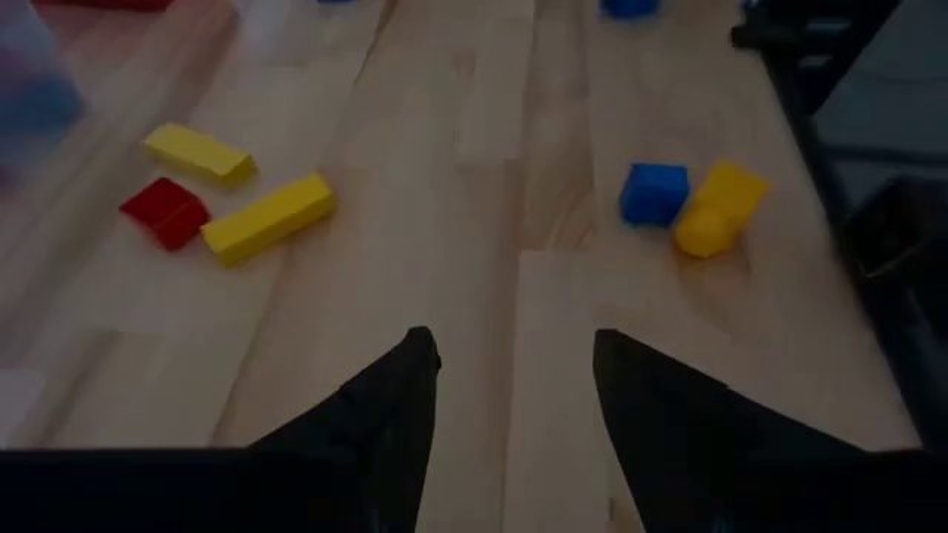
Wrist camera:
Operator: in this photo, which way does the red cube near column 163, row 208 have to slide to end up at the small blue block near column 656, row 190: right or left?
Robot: Right.
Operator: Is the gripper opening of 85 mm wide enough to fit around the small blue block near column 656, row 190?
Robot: Yes.
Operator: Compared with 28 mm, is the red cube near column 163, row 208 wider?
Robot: Yes.
